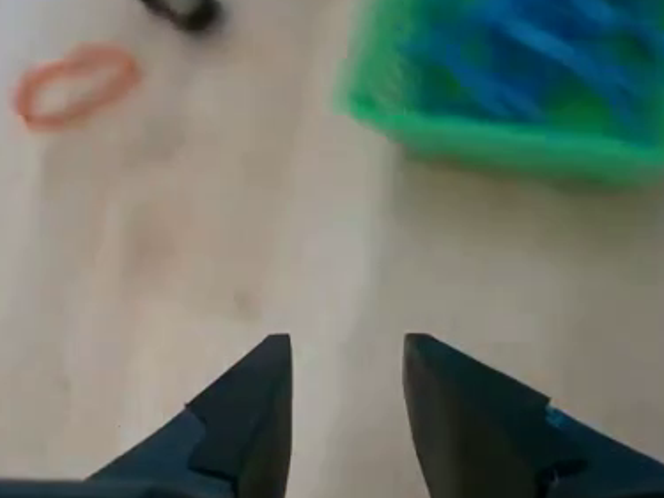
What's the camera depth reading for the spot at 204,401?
about 7.5 cm
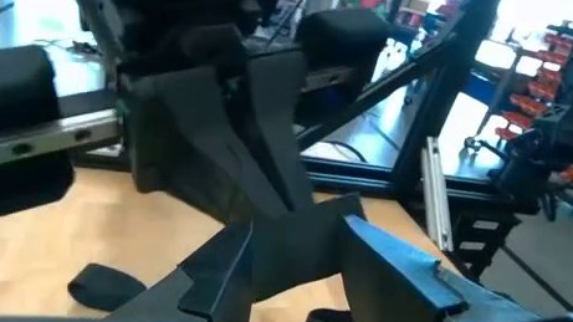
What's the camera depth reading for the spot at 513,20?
about 345.3 cm
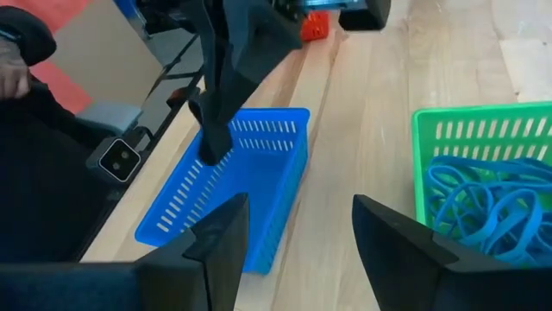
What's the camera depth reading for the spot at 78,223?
about 34.4 cm
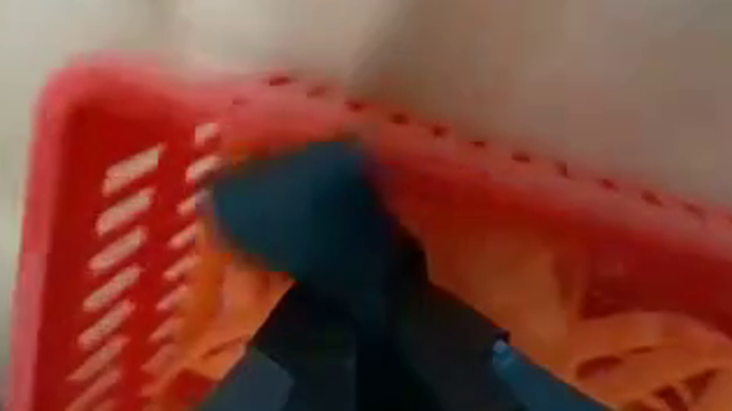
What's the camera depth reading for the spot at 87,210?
about 10.5 cm
